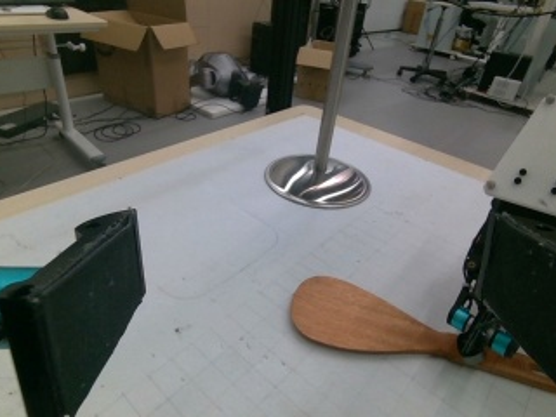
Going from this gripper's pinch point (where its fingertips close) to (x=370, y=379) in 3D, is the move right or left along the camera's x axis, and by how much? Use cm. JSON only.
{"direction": "right", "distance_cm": 6.2}

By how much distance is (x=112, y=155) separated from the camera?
1.857 m

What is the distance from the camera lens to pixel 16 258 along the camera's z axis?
0.355 m

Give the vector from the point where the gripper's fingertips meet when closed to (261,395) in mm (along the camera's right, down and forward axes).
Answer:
(-20, 125, 153)

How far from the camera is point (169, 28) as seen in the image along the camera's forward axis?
6.827 feet

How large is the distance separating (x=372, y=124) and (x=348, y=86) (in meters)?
0.867

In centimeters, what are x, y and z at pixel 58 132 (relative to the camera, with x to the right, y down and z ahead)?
(-117.7, -40.5, 199.3)

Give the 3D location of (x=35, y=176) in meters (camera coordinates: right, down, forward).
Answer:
(-1.064, -0.141, 1.630)

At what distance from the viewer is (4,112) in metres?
2.100

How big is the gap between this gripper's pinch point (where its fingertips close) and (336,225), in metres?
0.340

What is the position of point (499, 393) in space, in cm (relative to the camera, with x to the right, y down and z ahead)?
(16.8, 14.0, 28.5)

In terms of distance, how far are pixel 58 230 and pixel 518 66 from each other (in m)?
3.683

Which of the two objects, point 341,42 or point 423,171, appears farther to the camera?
point 423,171

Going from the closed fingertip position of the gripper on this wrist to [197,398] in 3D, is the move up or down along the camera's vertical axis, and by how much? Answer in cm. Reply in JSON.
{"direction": "down", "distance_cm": 12.5}

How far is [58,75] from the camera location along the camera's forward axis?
1.740m

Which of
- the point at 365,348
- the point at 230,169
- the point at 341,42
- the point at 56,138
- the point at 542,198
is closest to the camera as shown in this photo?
the point at 542,198

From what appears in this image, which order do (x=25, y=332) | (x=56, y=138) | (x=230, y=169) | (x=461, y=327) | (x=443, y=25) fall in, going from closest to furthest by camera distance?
(x=25, y=332), (x=461, y=327), (x=230, y=169), (x=56, y=138), (x=443, y=25)

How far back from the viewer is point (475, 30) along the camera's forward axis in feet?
12.319

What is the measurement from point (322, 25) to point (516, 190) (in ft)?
12.485

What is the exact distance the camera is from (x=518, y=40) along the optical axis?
321.7 centimetres

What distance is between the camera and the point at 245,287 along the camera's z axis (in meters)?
0.352

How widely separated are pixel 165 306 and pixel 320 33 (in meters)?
3.762

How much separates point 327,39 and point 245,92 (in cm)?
157.0

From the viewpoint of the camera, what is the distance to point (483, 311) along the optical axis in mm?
270

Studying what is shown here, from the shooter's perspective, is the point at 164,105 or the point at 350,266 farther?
the point at 164,105

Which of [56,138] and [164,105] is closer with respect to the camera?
[56,138]

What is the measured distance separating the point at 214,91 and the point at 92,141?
37.35 inches
